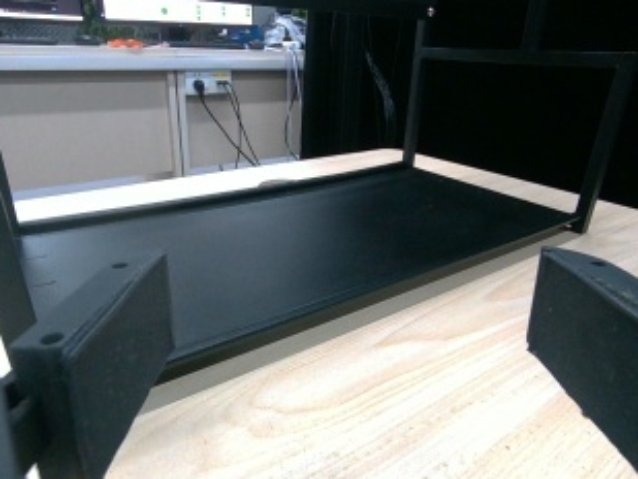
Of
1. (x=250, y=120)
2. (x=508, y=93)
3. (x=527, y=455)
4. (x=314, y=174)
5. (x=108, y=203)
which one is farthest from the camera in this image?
(x=250, y=120)

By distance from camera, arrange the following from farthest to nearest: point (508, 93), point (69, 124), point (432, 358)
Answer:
point (69, 124), point (508, 93), point (432, 358)

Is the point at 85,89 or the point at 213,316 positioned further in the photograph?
the point at 85,89

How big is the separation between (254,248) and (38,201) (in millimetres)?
216

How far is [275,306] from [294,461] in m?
0.086

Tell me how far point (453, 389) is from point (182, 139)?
151.8 centimetres

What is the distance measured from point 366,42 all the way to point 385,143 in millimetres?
315

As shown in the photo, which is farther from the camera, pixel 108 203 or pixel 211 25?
pixel 211 25

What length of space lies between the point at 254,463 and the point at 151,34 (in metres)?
1.928

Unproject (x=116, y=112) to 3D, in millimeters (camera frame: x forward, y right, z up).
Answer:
(1393, -634, 398)

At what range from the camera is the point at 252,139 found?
176.5 centimetres

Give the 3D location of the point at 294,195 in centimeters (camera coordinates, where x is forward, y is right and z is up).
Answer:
(37.8, -2.1, 3.7)

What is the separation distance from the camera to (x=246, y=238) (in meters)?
0.298

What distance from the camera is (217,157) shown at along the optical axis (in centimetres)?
171.4

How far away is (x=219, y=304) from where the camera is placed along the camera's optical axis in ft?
0.740

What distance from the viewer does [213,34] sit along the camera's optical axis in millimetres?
1878

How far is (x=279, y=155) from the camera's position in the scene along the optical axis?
6.143 ft

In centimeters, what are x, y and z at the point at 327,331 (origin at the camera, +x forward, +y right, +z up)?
(22.6, 0.4, -4.6)

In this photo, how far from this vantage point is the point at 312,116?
1552mm

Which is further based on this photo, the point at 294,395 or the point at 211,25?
the point at 211,25

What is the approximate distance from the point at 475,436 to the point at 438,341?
6.0cm

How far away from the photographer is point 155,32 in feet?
5.754

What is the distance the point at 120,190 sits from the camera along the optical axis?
1.306 ft
